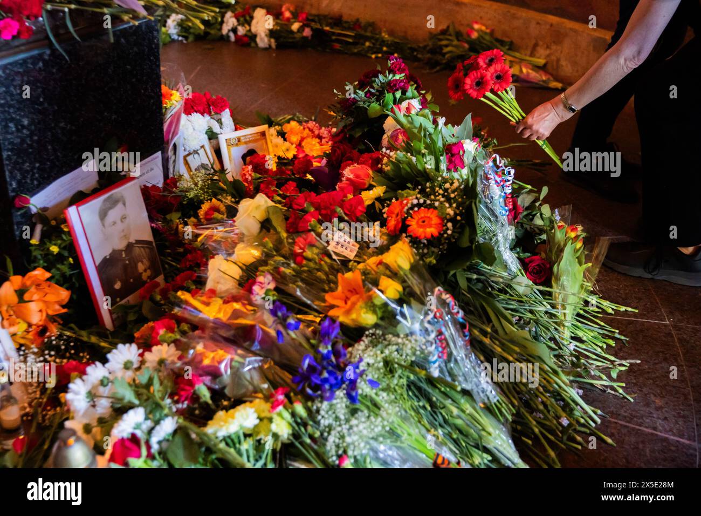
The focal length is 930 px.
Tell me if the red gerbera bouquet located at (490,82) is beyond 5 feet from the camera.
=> Yes
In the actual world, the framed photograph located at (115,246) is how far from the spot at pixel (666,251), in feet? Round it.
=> They're about 5 feet apart.
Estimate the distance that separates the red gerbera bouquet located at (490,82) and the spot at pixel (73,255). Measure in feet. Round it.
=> I get 4 feet.
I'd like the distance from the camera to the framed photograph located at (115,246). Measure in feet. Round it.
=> 8 feet from the camera.
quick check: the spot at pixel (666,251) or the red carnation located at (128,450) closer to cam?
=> Closer: the red carnation located at (128,450)
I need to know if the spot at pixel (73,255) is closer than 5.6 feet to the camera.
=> No
